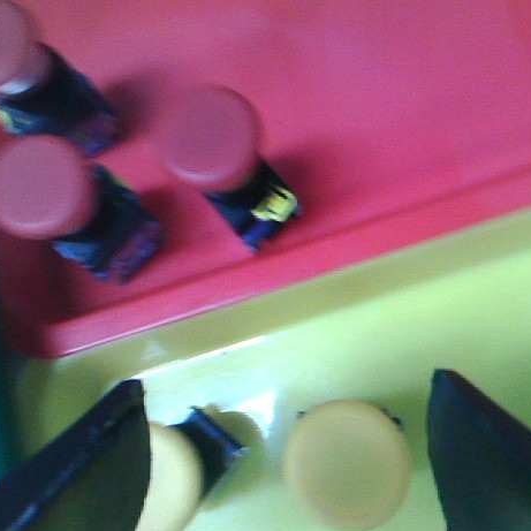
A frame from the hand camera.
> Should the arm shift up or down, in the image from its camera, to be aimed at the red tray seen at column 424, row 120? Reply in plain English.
Move the hand up.
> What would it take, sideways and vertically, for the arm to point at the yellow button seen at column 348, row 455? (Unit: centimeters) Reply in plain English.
You'd go 1.6 cm to the right and 4.2 cm down.
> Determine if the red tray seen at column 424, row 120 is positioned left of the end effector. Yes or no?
No.
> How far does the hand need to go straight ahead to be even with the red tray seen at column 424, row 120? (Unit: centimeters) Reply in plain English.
About 17.6 cm, forward only.
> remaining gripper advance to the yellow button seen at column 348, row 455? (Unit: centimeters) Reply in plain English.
4.0 cm ahead.
